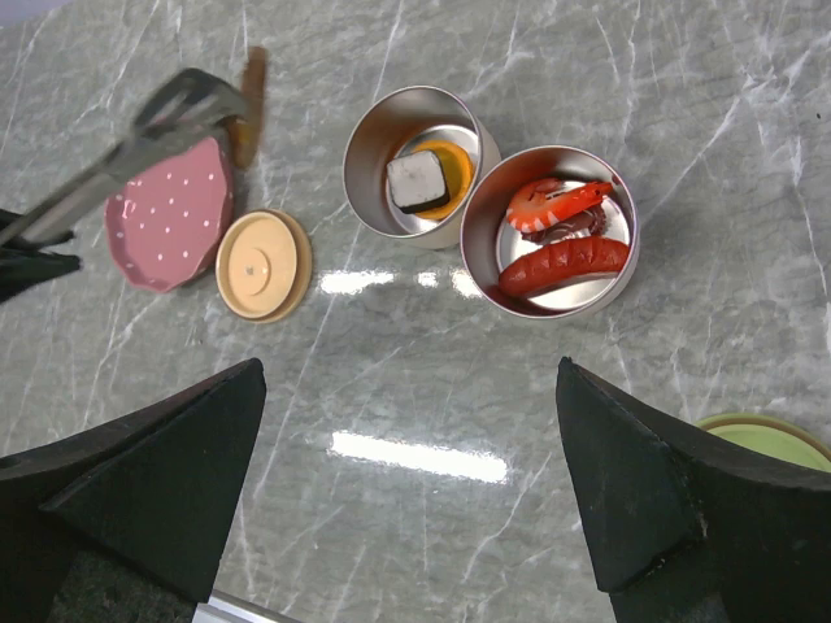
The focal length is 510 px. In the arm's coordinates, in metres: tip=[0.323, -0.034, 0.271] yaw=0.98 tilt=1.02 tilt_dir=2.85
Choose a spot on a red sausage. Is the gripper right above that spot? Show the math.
Red sausage: at (565, 261)
Going straight down, the gripper lands at: (572, 357)
Error right in the image: about 0.002 m
Error up in the image: about 0.067 m
Image right, in the arm's axes = (cos(yaw), sin(yaw)) = (cos(0.98), sin(0.98)) = (0.557, 0.830)
Image up, in the arm's axes = (-sin(yaw), cos(yaw)) = (-0.830, 0.557)
Move = error right * image right + error up * image up = 0.002 * (0.557, 0.830) + 0.067 * (-0.830, 0.557) = (-0.054, 0.039) m
New position = tip + move = (0.323, -0.034) + (-0.054, 0.039) = (0.269, 0.005) m
Distance to move = sqrt((-0.054)^2 + 0.039^2) = 0.067 m
Lined up (within 0.02 m)? 0.067 >= 0.02, so no
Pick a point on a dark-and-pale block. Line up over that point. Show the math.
Dark-and-pale block: at (418, 181)
Going straight down, the gripper lands at: (572, 357)
Error right in the image: about -0.102 m
Error up in the image: about 0.134 m
Image right, in the arm's axes = (cos(yaw), sin(yaw)) = (cos(0.98), sin(0.98)) = (0.557, 0.830)
Image up, in the arm's axes = (-sin(yaw), cos(yaw)) = (-0.830, 0.557)
Move = error right * image right + error up * image up = -0.102 * (0.557, 0.830) + 0.134 * (-0.830, 0.557) = (-0.168, -0.010) m
New position = tip + move = (0.323, -0.034) + (-0.168, -0.010) = (0.155, -0.044) m
Distance to move = sqrt((-0.168)^2 + (-0.010)^2) = 0.168 m
Lined up before the move (within 0.02 m)? 0.168 >= 0.02, so no
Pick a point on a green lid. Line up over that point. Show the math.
Green lid: at (768, 436)
Going straight down, the gripper lands at: (572, 357)
Error right in the image: about 0.121 m
Error up in the image: about -0.049 m
Image right, in the arm's axes = (cos(yaw), sin(yaw)) = (cos(0.98), sin(0.98)) = (0.557, 0.830)
Image up, in the arm's axes = (-sin(yaw), cos(yaw)) = (-0.830, 0.557)
Move = error right * image right + error up * image up = 0.121 * (0.557, 0.830) + (-0.049) * (-0.830, 0.557) = (0.108, 0.073) m
New position = tip + move = (0.323, -0.034) + (0.108, 0.073) = (0.431, 0.039) m
Distance to move = sqrt(0.108^2 + 0.073^2) = 0.130 m
Lined up before the move (within 0.02 m)? 0.130 >= 0.02, so no
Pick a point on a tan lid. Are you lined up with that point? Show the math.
Tan lid: at (264, 265)
Going straight down, the gripper lands at: (572, 357)
Error right in the image: about -0.291 m
Error up in the image: about 0.088 m
Image right, in the arm's axes = (cos(yaw), sin(yaw)) = (cos(0.98), sin(0.98)) = (0.557, 0.830)
Image up, in the arm's axes = (-sin(yaw), cos(yaw)) = (-0.830, 0.557)
Move = error right * image right + error up * image up = -0.291 * (0.557, 0.830) + 0.088 * (-0.830, 0.557) = (-0.235, -0.193) m
New position = tip + move = (0.323, -0.034) + (-0.235, -0.193) = (0.088, -0.227) m
Distance to move = sqrt((-0.235)^2 + (-0.193)^2) = 0.304 m
Lined up (within 0.02 m)? 0.304 >= 0.02, so no
